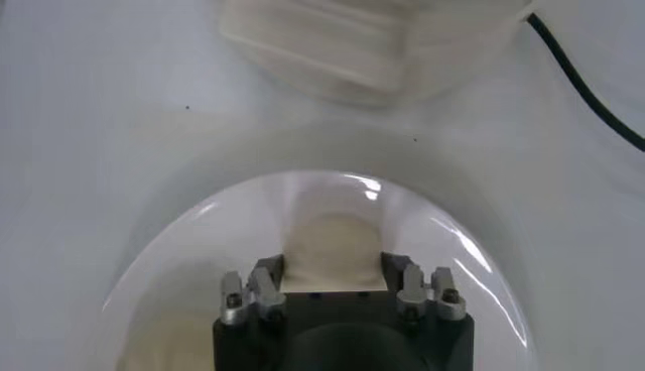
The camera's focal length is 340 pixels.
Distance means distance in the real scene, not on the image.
what is distance between the spot at x=198, y=152 and the spot at x=588, y=131
=> 336 millimeters.
Could you estimate how far the spot at x=605, y=240 is from the camera?
=> 278 millimeters.
Tell me the distance from the viewpoint to the spot at x=198, y=152.
=> 274 millimeters.
i need the depth for the spot at x=464, y=49
=> 286 millimeters.
Give me the depth of the spot at x=127, y=176.
=> 269 millimeters.
From where this photo was taken, how far away is the spot at x=121, y=202?
=> 266 millimeters.
What's the distance from my viewpoint to the spot at x=588, y=131?
=> 290 millimeters.
